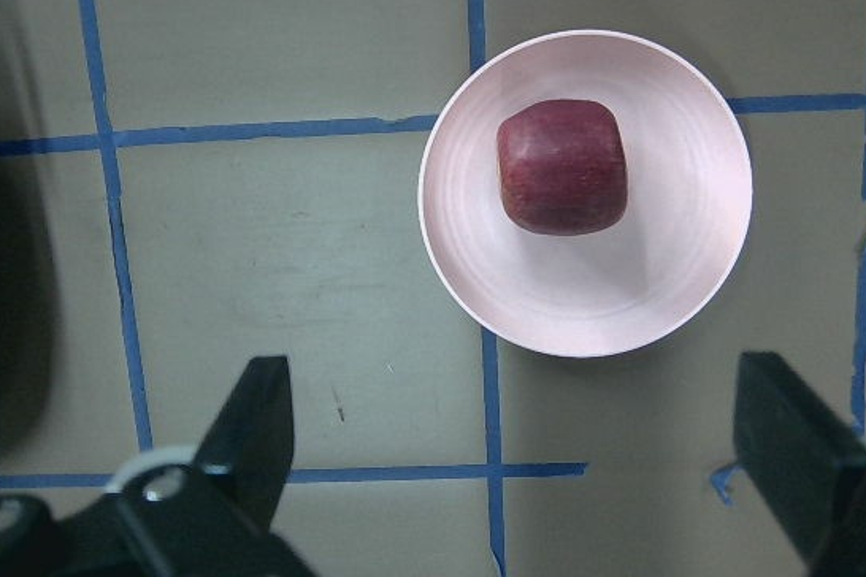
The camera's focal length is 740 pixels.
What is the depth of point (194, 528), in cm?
9.2
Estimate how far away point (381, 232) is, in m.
0.477
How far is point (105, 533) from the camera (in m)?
0.096
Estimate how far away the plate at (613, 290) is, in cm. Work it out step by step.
True size ≈ 19.5 cm
Edge pixels: (419, 193), (751, 193)
Size in pixels = 751 - 419 = 332 px
Depth = focal length * true size / size in pixels = 740 * 19.5 / 332 = 43.5 cm
